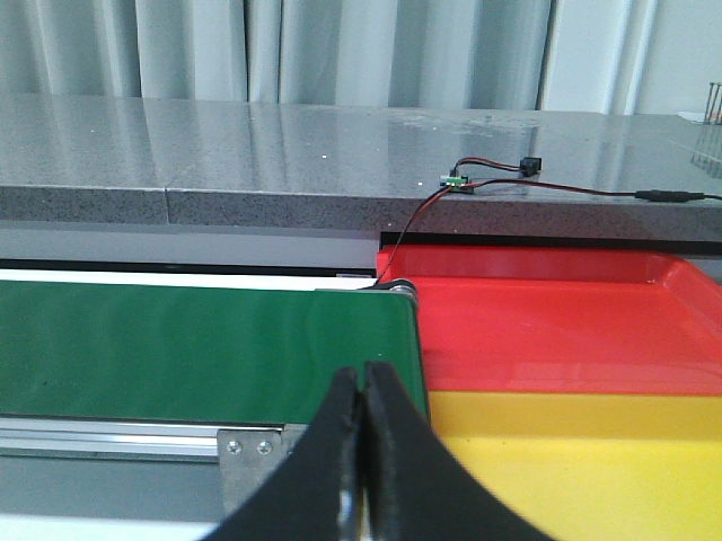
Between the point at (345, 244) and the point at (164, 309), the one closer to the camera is the point at (164, 309).
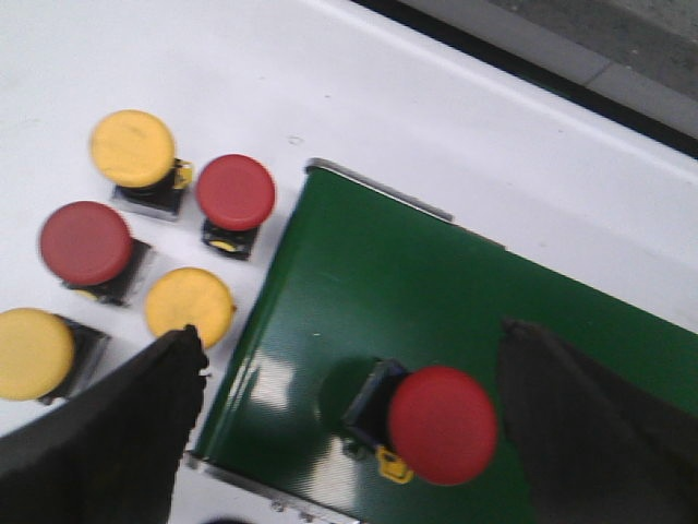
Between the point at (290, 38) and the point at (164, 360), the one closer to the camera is the point at (164, 360).
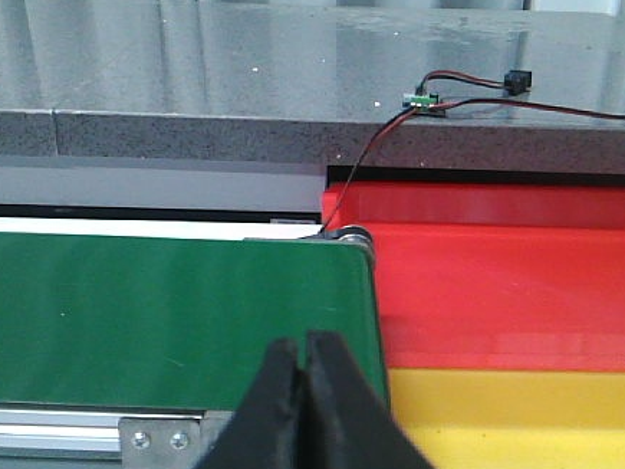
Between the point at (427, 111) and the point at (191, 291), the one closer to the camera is the point at (191, 291).
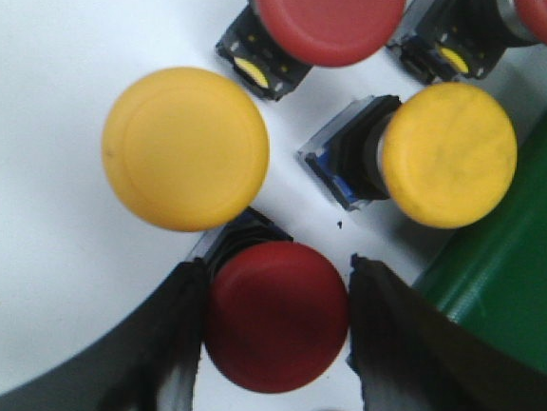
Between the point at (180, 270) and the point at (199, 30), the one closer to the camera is the point at (180, 270).
